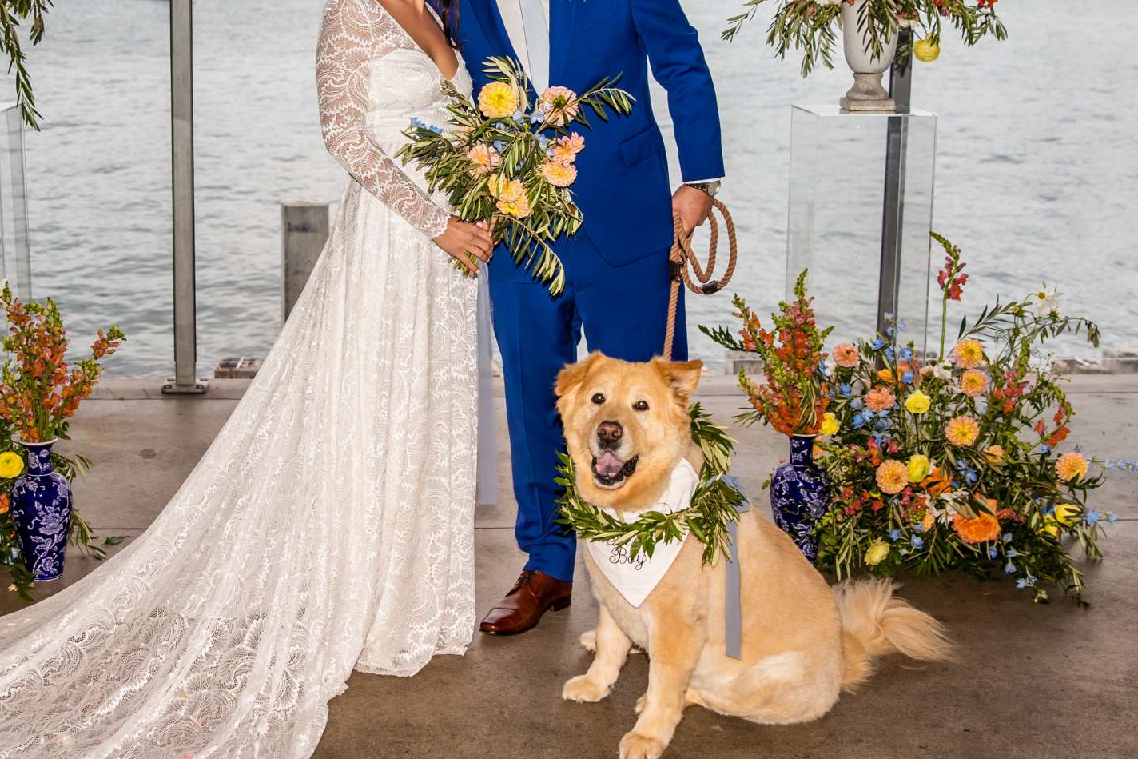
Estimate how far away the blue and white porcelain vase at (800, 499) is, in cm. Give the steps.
Endpoints: (808, 435), (808, 559)
Real span: about 33.6 cm
Apparent span = 559 - 435 = 124 px
Focal length: about 1410 px
Distance = focal length * real span / apparent span = 1410 * 33.6 / 124 = 382.1 cm
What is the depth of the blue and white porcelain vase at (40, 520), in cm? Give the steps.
Endpoints: (40, 443), (40, 582)
Real span: about 35.4 cm
Apparent span = 582 - 443 = 139 px
Distance = focal length * real span / apparent span = 1410 * 35.4 / 139 = 359.1 cm
